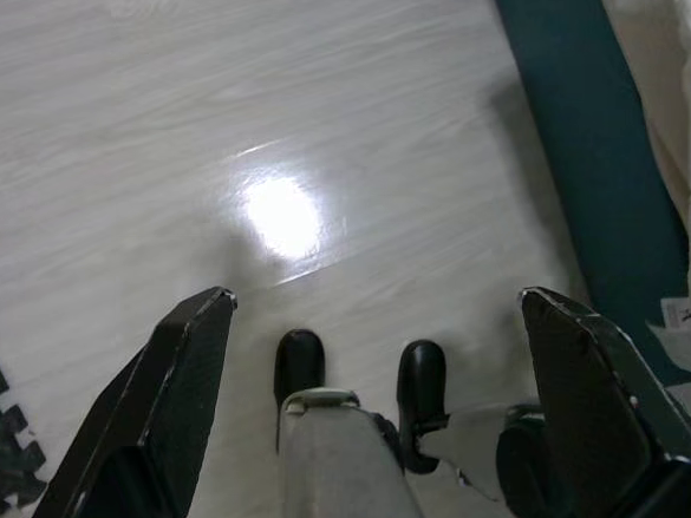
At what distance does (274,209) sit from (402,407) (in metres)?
0.345

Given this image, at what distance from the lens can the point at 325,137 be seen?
686 mm

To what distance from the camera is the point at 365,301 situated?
2.294ft

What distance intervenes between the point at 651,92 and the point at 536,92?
0.780 ft

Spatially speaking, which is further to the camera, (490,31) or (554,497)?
(490,31)

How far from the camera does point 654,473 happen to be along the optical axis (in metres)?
0.066

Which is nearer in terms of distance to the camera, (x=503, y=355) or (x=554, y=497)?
(x=554, y=497)

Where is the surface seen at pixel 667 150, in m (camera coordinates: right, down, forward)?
(0.336, -0.113, 0.493)

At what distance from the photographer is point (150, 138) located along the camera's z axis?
2.138 feet

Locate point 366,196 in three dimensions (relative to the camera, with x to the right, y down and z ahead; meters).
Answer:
(0.030, -0.091, 0.696)

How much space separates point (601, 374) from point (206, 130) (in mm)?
661

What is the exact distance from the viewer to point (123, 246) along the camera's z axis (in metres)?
0.648

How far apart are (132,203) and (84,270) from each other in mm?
111

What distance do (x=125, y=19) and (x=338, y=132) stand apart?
0.327m

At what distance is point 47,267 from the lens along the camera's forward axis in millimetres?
632

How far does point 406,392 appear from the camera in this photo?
2.298ft

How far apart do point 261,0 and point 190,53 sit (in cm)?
12.6

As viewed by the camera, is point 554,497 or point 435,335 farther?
point 435,335

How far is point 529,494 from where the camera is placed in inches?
13.46

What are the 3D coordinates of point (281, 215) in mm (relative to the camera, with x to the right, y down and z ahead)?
(-91, -62, 680)

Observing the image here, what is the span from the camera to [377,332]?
70.3 centimetres
